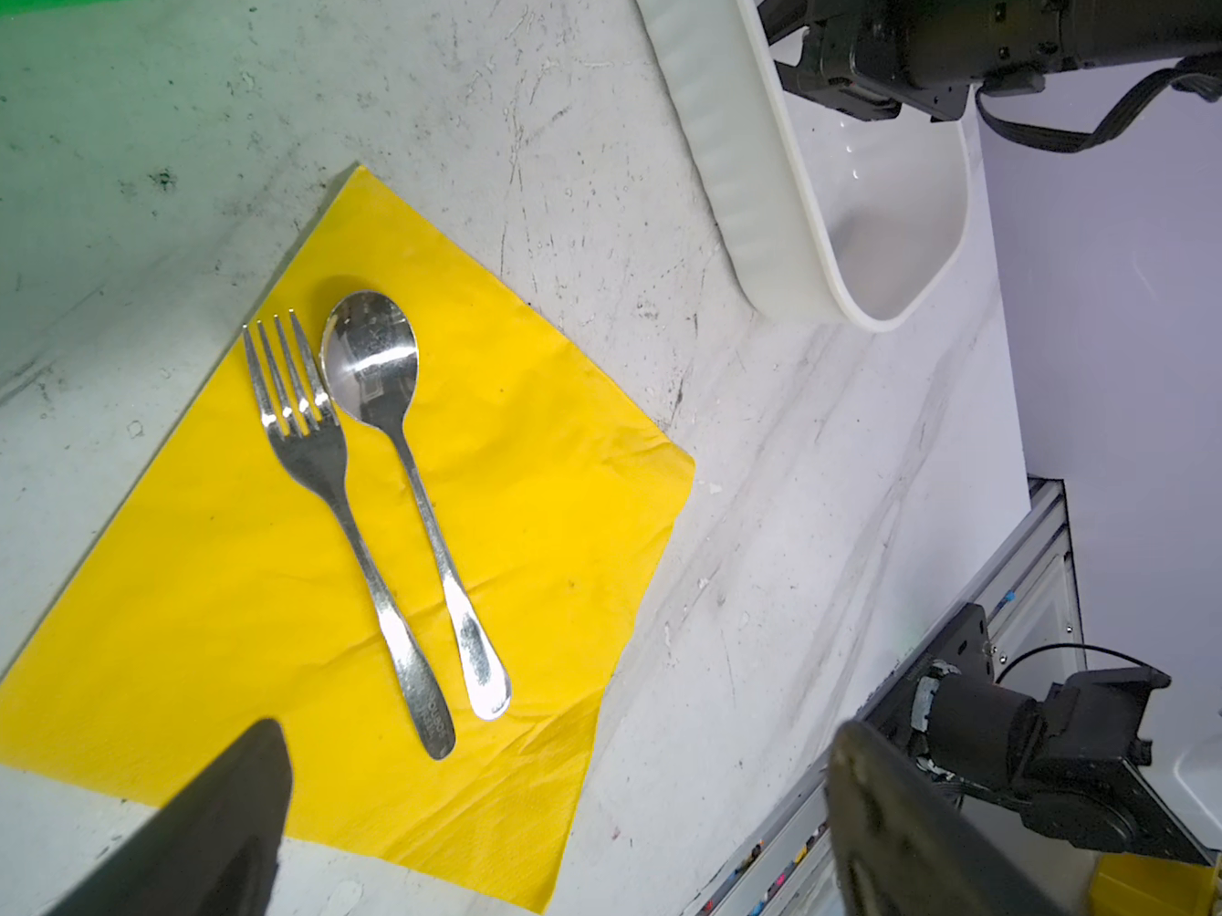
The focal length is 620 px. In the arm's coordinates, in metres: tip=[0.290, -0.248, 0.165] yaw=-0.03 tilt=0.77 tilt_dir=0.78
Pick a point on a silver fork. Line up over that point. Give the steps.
Silver fork: at (340, 522)
Spot straight below the gripper: (324, 588)
Gap right in the image ≈ 0.004 m
Gap up in the image ≈ 0.022 m
Image right, in the arm's axes = (cos(yaw), sin(yaw)) = (cos(-0.03), sin(-0.03)) = (1.000, -0.030)
Image up, in the arm's axes = (-sin(yaw), cos(yaw)) = (0.030, 1.000)
Move = gap right × image right + gap up × image up = 0.004 × (1.000, -0.030) + 0.022 × (0.030, 1.000) = (0.005, 0.022) m
Goal = tip + move = (0.290, -0.248) + (0.005, 0.022) = (0.295, -0.226) m
Distance to move = √(0.005² + 0.022²) = 0.023 m
Already lined up (within 0.02 m)? 0.023 ≥ 0.02, so no
